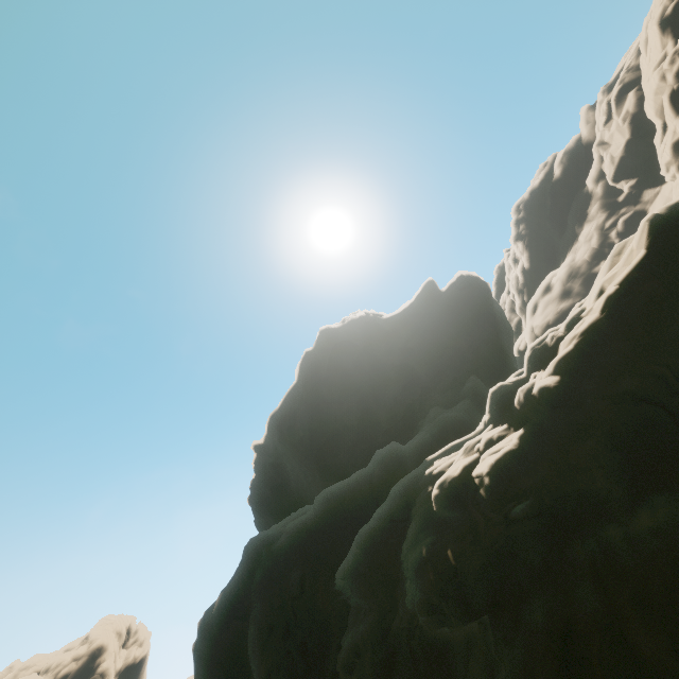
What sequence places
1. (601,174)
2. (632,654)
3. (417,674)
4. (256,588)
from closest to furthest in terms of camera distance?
(632,654), (417,674), (256,588), (601,174)

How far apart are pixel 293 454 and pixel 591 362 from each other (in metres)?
37.8

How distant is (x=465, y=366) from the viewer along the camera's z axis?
1679 inches

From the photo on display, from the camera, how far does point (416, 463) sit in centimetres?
2728

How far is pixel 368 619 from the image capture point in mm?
16203

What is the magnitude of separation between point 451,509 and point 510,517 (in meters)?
2.07

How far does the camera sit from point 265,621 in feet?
64.8

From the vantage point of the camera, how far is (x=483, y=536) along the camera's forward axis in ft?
39.0

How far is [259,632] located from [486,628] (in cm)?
1477

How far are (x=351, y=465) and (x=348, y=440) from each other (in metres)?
2.73

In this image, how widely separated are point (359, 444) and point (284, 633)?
20651 millimetres

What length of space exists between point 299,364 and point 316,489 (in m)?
16.0

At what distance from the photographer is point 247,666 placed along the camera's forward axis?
21.5 meters

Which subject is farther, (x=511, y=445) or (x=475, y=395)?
(x=475, y=395)

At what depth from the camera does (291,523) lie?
77.6ft

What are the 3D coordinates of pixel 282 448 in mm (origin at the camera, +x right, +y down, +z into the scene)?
(-7576, 14514, 45312)

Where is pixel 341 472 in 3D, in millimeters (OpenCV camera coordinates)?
(178, 14854, 37875)

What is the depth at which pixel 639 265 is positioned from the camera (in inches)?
452

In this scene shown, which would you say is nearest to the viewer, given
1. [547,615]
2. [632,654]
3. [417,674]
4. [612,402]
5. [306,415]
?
[632,654]

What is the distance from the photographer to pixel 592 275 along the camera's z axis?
66.4 metres

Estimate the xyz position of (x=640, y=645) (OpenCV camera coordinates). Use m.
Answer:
(7.12, 7.25, 8.04)

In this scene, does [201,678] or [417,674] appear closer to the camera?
[417,674]

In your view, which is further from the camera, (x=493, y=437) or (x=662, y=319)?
(x=493, y=437)
